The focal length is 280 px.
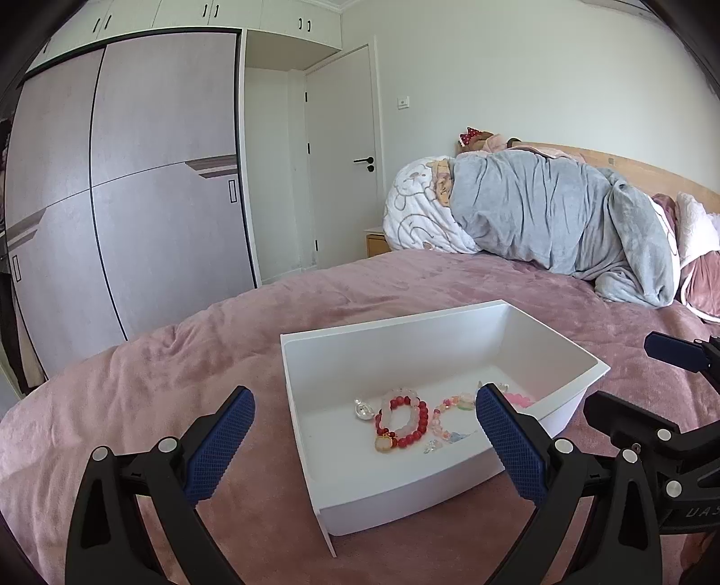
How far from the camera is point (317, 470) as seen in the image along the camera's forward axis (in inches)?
8.98

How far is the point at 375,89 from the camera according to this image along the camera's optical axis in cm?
153.3

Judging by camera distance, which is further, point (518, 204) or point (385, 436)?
point (518, 204)

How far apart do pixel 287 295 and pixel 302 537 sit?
436 millimetres

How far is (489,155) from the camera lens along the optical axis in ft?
2.758

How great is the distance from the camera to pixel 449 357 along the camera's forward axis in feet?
1.091

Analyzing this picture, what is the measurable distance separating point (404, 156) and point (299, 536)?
6.342ft

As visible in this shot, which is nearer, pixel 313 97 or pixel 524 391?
pixel 524 391

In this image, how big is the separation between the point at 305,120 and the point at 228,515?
9.079 ft

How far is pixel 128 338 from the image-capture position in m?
1.128

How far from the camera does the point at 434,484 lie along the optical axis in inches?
5.92

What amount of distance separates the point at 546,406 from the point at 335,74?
2.575 m

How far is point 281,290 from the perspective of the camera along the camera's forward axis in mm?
542

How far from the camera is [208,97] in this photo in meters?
1.059

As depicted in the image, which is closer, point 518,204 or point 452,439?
point 452,439

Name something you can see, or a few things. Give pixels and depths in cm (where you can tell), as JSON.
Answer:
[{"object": "pastel bead bracelet", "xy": [450, 405]}, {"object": "sliding wardrobe", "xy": [134, 179]}, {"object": "closed white door", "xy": [341, 157], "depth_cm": 199.9}, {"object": "white open box", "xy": [391, 322], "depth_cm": 29.2}, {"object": "rolled grey blanket", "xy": [562, 224], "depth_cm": 67.4}]

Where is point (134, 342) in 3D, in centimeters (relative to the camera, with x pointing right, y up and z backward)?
(-41.8, -5.9, -37.5)

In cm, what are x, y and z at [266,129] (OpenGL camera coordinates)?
(-82.6, 154.5, -189.0)
